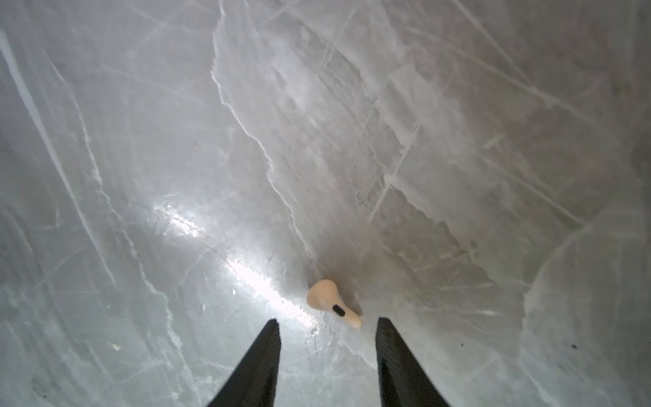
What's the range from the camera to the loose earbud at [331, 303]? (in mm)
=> approximately 119 millimeters
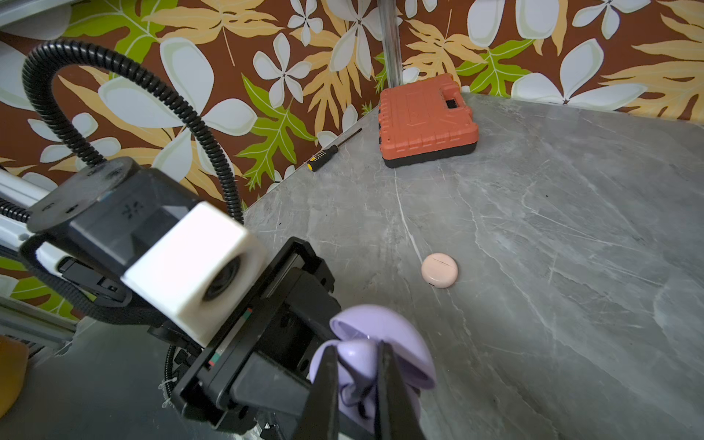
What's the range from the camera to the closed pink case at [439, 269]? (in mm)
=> approximately 351 millimeters
